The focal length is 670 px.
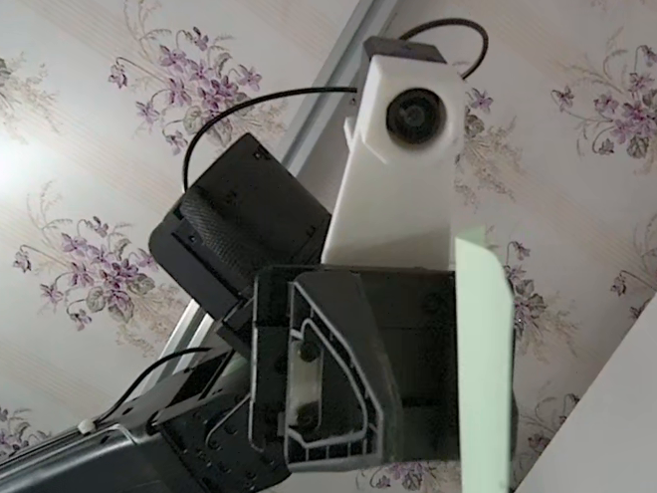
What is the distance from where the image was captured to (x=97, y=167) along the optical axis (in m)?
0.732

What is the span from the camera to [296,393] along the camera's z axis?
259mm

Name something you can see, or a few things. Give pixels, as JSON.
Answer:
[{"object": "sheet", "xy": [481, 411]}]

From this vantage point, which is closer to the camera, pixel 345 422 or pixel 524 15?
pixel 345 422

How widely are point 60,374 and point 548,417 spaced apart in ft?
1.743

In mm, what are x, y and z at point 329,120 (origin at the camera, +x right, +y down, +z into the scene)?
(9, -115, 675)

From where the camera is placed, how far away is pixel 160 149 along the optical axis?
2.355 ft

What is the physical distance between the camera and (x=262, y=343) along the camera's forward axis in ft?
0.964

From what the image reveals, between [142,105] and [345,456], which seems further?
[142,105]

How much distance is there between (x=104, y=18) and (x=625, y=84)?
508 mm

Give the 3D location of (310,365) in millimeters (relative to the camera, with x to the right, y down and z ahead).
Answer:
(-4, 41, 256)

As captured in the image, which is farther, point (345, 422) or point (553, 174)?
point (553, 174)

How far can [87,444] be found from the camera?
0.403 meters

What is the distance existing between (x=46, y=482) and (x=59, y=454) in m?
0.014

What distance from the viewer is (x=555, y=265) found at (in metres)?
0.694

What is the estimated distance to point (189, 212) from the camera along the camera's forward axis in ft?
1.095

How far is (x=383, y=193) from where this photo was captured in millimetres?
255

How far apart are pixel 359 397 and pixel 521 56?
51.5 centimetres
